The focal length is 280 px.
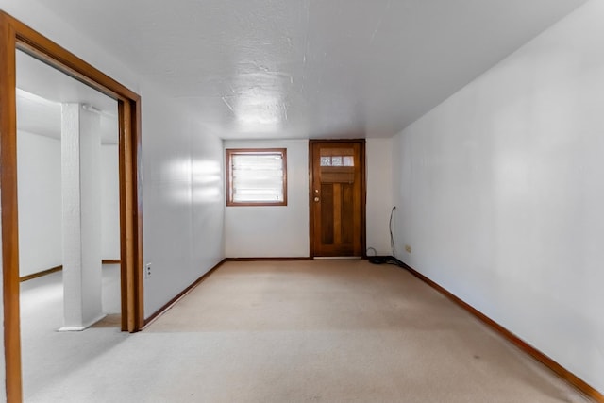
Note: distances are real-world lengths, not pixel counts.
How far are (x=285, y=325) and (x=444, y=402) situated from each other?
1304 mm

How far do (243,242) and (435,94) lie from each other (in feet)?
12.3

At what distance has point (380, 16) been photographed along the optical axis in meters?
1.60

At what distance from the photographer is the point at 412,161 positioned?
414 cm

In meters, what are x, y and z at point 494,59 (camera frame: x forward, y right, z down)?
(2.17, 1.47, -1.08)

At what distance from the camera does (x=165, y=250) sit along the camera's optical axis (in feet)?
9.37

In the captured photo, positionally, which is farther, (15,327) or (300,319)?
(300,319)

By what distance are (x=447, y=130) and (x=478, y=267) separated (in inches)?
58.1

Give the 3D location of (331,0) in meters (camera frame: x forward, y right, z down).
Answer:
(1.47, 0.15, -1.04)

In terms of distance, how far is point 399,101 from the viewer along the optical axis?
3.12 metres

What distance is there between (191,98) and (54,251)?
3.63 metres

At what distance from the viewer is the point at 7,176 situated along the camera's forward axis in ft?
4.41

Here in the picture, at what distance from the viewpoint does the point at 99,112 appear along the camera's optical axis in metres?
2.79

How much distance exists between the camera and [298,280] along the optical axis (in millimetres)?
3814

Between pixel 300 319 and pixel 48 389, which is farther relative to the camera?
pixel 300 319

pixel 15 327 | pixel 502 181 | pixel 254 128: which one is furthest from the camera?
pixel 254 128

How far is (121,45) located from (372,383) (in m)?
2.71

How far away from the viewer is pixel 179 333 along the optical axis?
2311 mm

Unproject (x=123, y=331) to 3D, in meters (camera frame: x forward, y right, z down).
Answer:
(2.36, -1.49, 1.08)

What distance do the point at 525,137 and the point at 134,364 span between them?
10.2 feet

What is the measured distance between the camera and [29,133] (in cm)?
414

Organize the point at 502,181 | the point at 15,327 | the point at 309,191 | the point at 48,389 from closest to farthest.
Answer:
the point at 15,327, the point at 48,389, the point at 502,181, the point at 309,191

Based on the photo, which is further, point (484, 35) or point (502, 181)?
point (502, 181)
